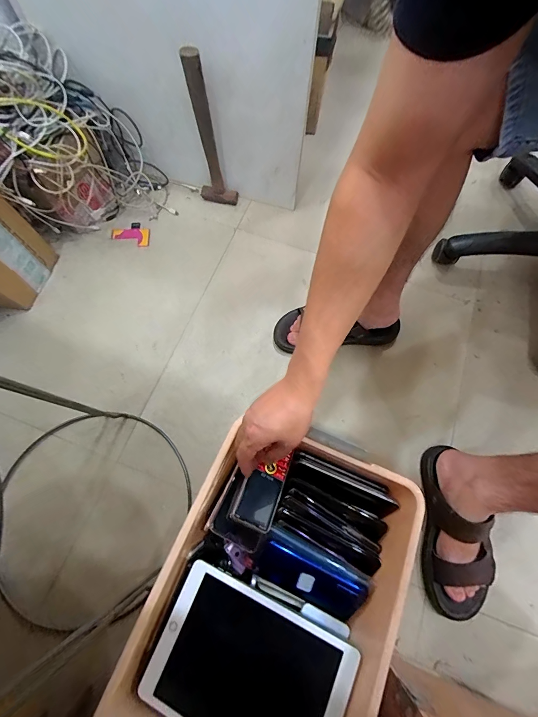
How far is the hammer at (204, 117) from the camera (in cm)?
68.7
